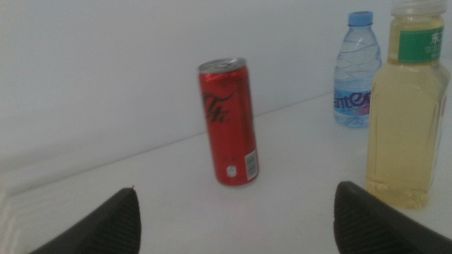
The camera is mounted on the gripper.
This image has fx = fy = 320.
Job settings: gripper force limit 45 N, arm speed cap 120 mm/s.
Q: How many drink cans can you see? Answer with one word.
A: One
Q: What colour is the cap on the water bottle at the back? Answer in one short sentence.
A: The water bottle's cap is blue.
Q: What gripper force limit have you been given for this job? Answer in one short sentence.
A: My gripper force limit is 45 N.
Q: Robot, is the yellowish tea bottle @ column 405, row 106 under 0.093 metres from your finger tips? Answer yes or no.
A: no
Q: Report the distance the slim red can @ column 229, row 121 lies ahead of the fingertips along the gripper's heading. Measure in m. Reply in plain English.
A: 0.217 metres.
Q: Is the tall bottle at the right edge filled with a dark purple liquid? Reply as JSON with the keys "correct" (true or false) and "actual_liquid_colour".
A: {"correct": false, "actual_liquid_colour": "pale yellow"}
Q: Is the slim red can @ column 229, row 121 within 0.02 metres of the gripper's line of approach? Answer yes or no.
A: no
